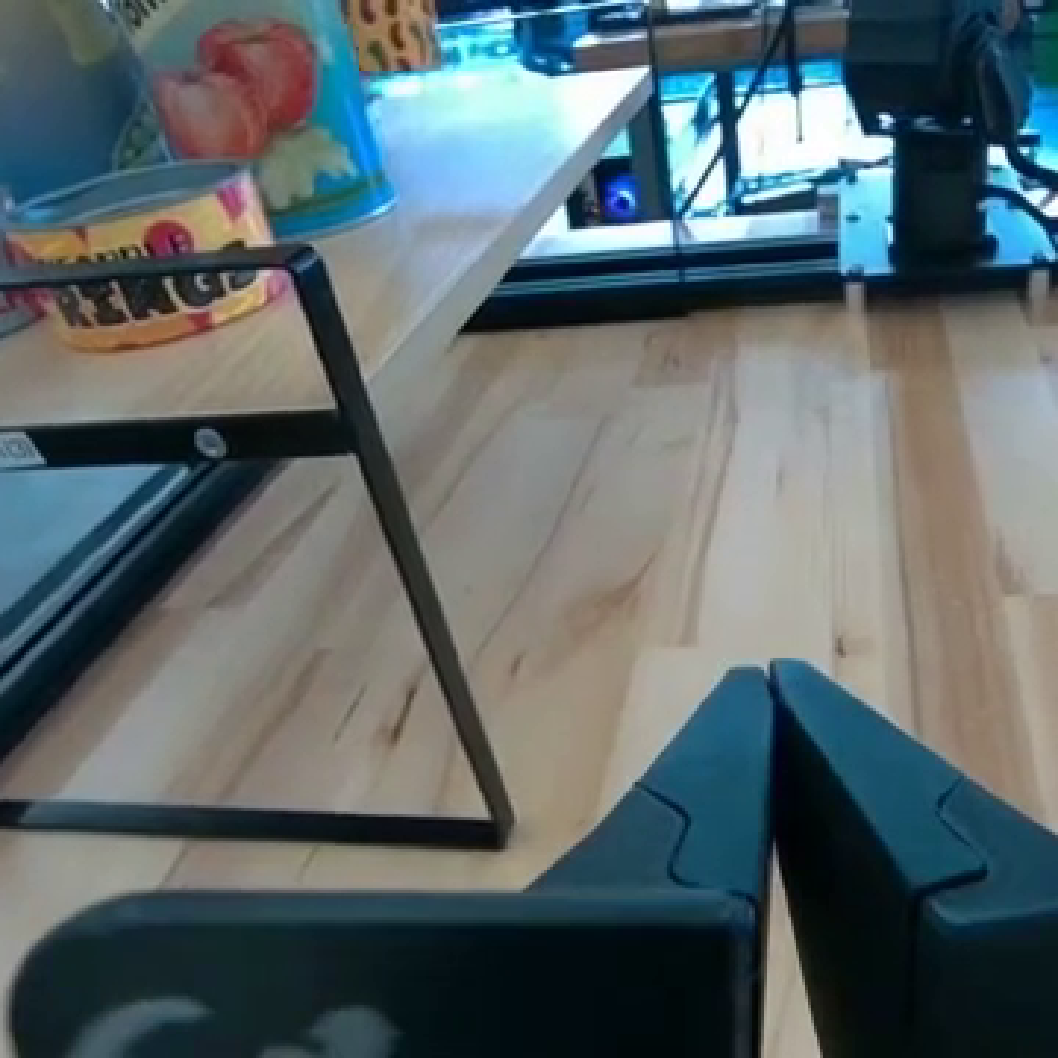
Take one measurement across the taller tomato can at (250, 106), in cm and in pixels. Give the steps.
Real size ~ 6.2 cm
Endpoints: (168, 134), (357, 71)
Size in pixels = sqrt((357 - 168)**2 + (134 - 71)**2) = 199 px
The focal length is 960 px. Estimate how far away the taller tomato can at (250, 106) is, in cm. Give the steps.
Distance from the camera = focal length * real size / size in pixels = 960 * 6.2 / 199 = 29.9 cm
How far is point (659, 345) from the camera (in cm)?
56.8
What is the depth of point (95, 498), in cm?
46.2
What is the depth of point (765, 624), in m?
0.35
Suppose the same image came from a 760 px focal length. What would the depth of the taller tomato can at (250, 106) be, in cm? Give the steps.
Distance from the camera = focal length * real size / size in pixels = 760 * 6.2 / 199 = 23.7 cm
